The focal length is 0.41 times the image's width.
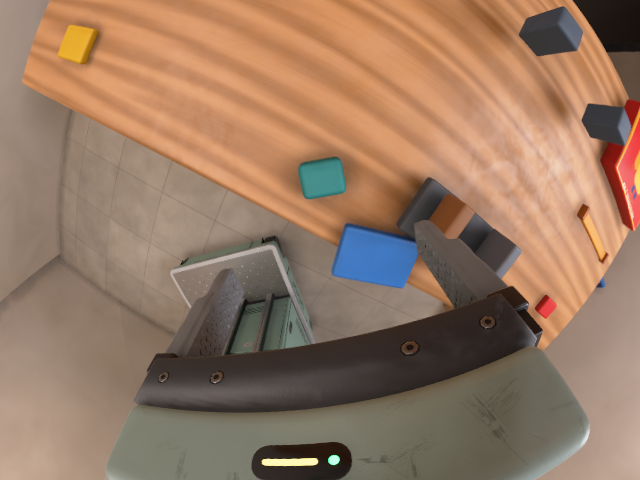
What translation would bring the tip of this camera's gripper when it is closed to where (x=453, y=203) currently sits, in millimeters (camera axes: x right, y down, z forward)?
(170, -59, 151)

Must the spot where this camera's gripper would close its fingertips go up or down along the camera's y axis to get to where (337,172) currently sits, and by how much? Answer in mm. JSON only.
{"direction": "up", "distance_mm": 100}

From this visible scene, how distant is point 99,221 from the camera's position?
117.1 cm

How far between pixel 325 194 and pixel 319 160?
0.047 metres

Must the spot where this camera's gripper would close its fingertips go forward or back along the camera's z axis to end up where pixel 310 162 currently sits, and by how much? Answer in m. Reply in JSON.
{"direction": "forward", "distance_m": 0.181}

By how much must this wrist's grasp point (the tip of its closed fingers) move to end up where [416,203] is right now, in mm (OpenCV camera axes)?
(134, -64, 197)

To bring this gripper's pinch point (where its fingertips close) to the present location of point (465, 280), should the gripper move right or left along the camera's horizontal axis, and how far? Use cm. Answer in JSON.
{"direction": "right", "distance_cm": 5.2}

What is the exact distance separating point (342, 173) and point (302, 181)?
0.176 ft

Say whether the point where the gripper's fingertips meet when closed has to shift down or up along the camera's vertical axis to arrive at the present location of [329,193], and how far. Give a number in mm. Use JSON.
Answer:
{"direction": "up", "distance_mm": 74}

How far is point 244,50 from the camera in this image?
0.287 metres

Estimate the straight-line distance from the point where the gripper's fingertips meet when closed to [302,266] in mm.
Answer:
1144

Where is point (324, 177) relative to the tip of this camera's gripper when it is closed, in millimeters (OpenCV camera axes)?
(3, -94, 181)

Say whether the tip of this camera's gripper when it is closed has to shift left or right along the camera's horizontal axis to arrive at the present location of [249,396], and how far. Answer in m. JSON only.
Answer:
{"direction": "left", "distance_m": 0.019}

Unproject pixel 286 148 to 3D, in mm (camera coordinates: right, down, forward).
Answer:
(-47, -129, 350)

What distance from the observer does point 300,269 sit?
1294 millimetres

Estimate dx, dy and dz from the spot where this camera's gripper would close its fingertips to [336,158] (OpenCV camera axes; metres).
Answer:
(0.019, -0.119, 0.177)

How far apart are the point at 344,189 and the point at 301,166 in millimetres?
65

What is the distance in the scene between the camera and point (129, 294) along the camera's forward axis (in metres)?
1.392

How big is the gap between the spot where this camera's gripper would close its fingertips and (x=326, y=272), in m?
1.159

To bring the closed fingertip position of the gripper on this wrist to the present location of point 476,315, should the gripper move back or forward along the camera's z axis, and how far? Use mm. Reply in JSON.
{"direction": "back", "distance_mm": 97}
